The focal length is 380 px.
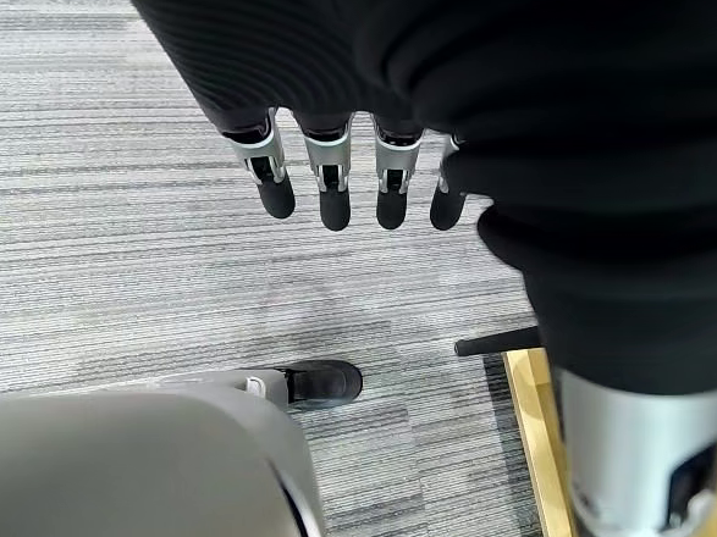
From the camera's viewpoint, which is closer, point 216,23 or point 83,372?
point 216,23

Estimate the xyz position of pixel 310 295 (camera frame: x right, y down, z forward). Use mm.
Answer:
(-70, 41, 555)

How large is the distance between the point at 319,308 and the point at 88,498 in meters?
0.483

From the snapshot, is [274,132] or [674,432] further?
[274,132]

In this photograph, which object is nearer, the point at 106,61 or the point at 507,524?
the point at 507,524

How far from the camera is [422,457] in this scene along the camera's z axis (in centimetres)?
51.9

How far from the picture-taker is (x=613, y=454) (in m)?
0.066

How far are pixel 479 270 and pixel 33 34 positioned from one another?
0.757 metres

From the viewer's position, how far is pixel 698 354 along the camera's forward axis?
5.4 cm

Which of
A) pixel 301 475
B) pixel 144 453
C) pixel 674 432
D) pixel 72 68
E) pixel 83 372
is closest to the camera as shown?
pixel 674 432

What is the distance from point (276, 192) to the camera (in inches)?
6.88

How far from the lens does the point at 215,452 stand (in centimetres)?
9.7

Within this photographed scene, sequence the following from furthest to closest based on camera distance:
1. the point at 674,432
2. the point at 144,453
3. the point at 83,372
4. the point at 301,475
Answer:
the point at 83,372 → the point at 301,475 → the point at 144,453 → the point at 674,432

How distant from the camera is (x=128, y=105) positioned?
0.581 metres

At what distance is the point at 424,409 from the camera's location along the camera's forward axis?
53.7 centimetres

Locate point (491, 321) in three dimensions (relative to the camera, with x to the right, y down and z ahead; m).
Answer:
(0.206, 0.083, 0.588)

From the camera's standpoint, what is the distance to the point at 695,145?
4.5 cm

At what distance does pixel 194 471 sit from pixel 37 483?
1.22 inches

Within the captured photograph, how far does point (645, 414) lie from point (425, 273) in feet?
1.756

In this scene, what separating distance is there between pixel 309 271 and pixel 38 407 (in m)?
0.482

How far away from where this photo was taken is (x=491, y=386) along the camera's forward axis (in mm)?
561

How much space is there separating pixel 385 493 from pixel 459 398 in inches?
6.62

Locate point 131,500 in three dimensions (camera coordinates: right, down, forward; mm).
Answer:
(-45, 47, 74)
